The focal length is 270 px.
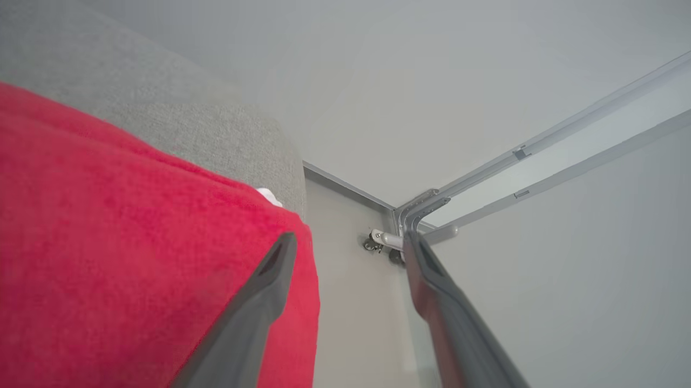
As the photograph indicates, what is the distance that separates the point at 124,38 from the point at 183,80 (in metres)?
0.054

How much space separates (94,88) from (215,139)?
0.280 feet

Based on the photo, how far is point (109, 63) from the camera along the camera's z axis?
196mm

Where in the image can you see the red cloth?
(107, 242)

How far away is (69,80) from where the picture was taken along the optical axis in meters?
0.167

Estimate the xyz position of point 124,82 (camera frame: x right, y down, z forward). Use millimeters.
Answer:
(-168, -84, 197)

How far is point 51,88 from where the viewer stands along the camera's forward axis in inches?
6.17

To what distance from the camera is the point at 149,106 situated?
20.1cm

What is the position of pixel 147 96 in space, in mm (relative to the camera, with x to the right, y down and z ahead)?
(-155, -76, 205)

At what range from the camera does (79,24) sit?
0.195 metres

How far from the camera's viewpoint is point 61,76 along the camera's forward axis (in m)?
0.165

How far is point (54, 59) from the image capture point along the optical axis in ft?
0.548

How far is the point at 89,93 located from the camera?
0.570 feet
